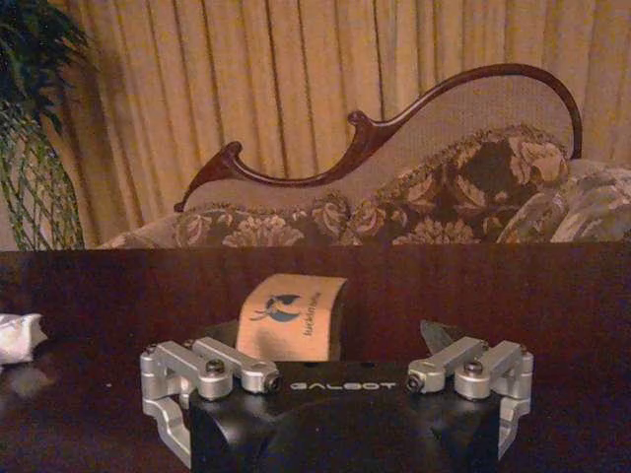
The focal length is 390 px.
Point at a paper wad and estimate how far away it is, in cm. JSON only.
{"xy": [18, 338], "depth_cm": 29.1}
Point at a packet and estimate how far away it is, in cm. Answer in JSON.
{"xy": [293, 317], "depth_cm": 23.4}
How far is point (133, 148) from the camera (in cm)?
240.1
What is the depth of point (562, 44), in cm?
175.2
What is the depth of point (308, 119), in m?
2.124
